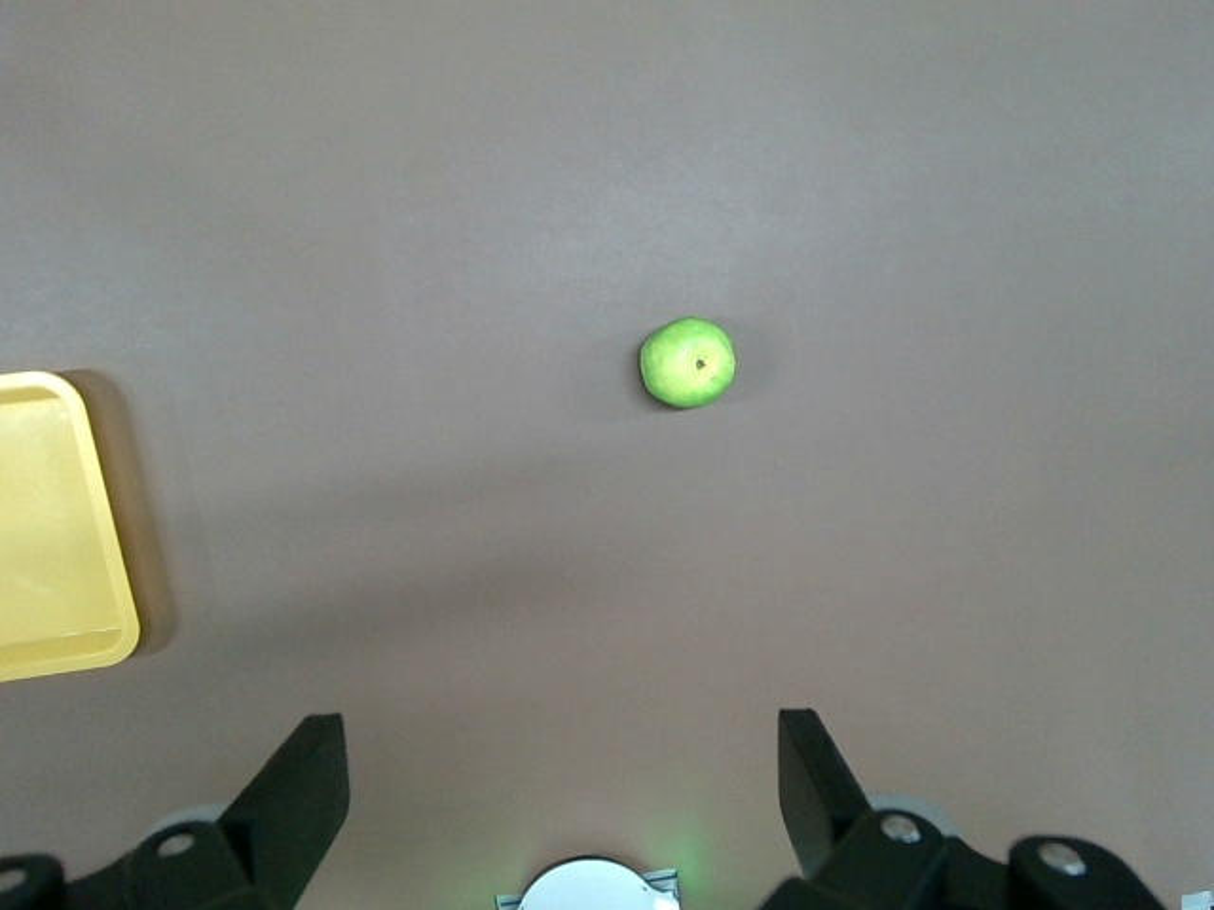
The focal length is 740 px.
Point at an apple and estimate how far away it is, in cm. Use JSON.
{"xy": [687, 364], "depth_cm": 59.9}
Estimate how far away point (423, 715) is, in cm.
70.6
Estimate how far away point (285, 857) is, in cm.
12.1
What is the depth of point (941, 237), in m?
0.656
